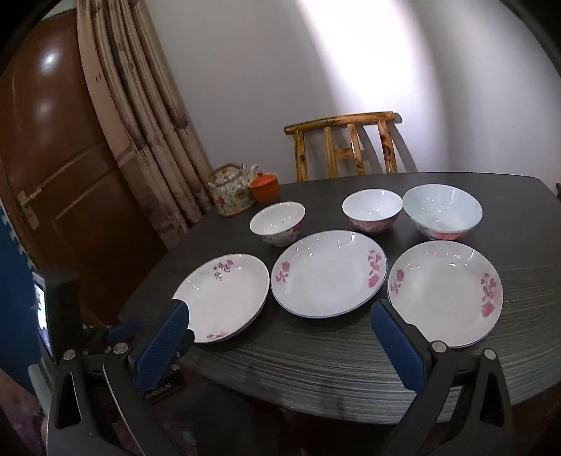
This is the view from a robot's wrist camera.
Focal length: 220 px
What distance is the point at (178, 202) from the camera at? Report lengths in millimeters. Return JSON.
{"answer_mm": 967}
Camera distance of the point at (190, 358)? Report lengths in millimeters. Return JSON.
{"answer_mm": 274}
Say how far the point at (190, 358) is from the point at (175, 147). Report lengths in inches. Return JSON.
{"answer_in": 38.1}
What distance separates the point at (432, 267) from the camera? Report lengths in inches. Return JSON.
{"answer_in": 10.3}
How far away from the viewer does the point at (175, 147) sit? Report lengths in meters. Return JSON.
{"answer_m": 0.906}
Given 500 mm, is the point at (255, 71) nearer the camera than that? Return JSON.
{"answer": false}
